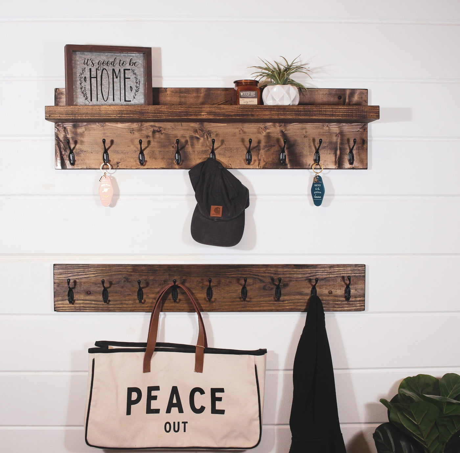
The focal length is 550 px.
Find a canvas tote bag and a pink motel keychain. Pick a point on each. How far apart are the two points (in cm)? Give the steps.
Canvas tote bag: pixel (174, 393), depth ≈ 160.9 cm
Pink motel keychain: pixel (105, 187), depth ≈ 166.1 cm
Gap across the image ≈ 63.6 cm
Depth gap = 166.1 - 160.9 = 5.2 cm
Distance = √(gap across the image² + depth gap²) = √(63.6² + 5.2²) = 63.8 cm
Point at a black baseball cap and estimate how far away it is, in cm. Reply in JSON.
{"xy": [217, 205], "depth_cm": 164.0}
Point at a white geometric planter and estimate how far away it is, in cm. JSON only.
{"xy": [280, 95], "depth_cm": 160.4}
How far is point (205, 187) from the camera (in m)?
1.648
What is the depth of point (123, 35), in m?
1.672
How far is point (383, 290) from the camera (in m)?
1.731
